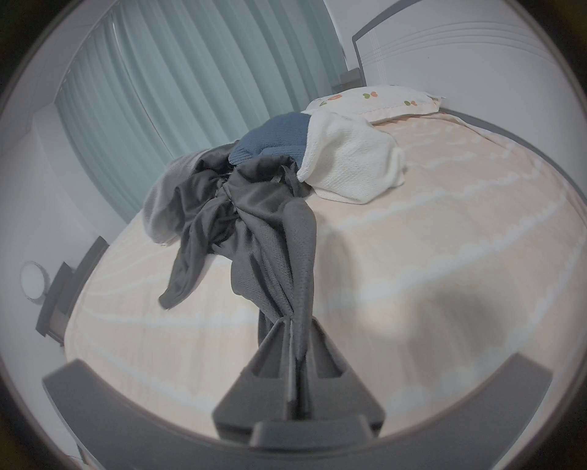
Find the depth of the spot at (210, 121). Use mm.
around 1064 millimeters
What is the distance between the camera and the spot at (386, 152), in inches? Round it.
around 6 inches
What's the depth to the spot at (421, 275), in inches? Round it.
around 4 inches
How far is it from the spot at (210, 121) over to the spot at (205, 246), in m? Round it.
around 1.43 meters
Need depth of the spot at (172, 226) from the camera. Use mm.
around 268 millimeters
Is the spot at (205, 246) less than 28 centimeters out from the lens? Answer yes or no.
yes
